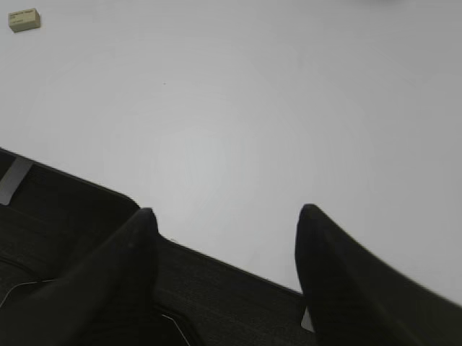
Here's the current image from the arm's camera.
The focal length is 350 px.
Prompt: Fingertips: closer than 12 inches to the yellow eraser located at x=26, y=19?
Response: nope

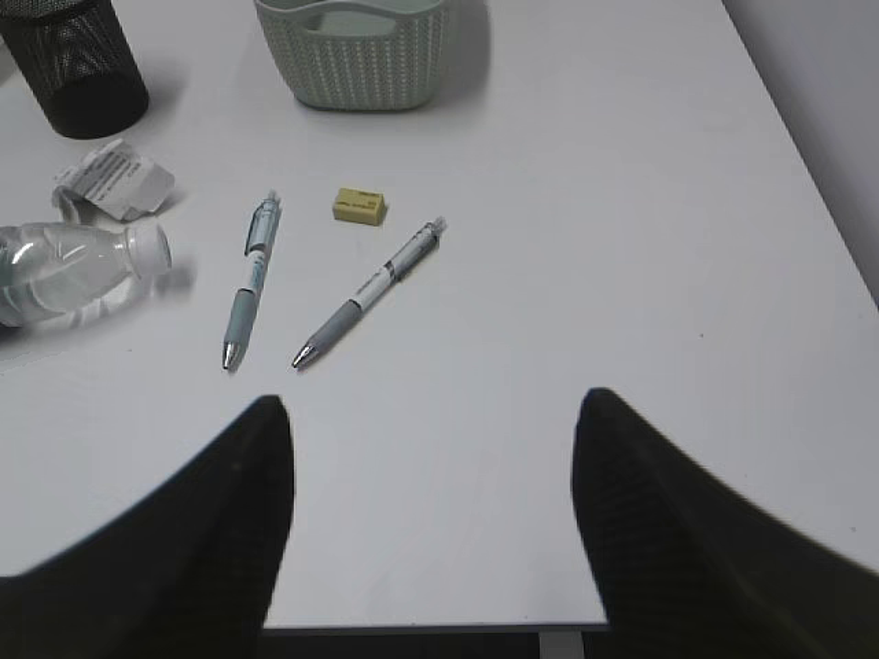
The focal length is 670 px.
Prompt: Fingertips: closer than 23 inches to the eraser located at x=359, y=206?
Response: yep

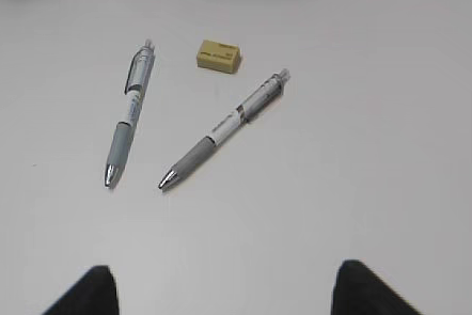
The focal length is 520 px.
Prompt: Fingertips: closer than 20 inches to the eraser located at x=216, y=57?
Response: yep

